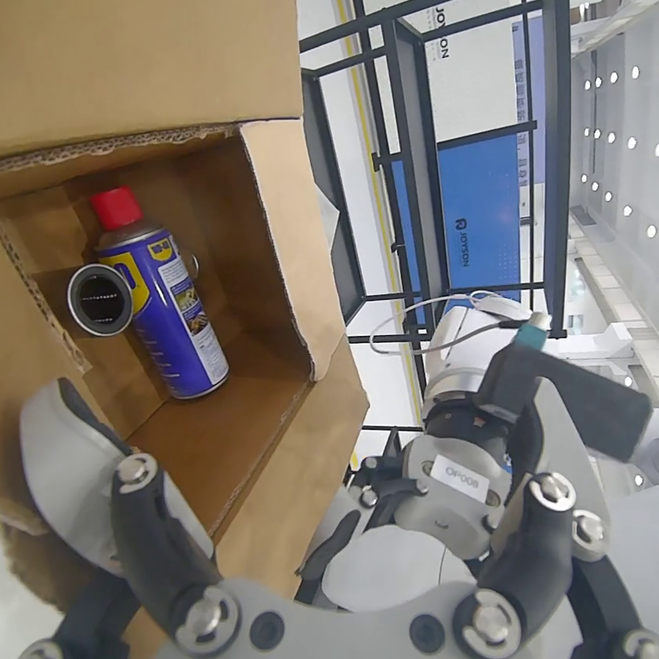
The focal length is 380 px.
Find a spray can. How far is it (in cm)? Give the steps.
Location: (172, 326)
Endpoints: (106, 191), (209, 391)
Span in pixels = sqrt((209 - 106)^2 + (391 - 191)^2) = 225 px
Real span: about 19.3 cm
Distance from the camera = focal length * real span / span in pixels = 380 * 19.3 / 225 = 32.6 cm
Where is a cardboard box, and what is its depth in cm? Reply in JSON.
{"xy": [85, 70], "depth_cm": 15.2}
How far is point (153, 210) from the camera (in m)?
0.381
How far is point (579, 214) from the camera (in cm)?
582.8
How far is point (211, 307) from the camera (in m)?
0.465
